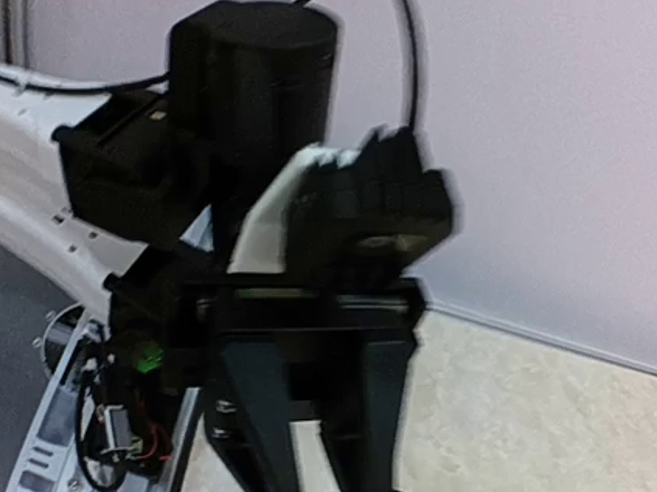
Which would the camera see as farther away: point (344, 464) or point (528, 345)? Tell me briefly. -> Farther: point (528, 345)
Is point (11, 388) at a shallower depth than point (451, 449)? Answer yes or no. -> Yes.
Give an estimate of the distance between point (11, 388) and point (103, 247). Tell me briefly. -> Around 0.178 meters.
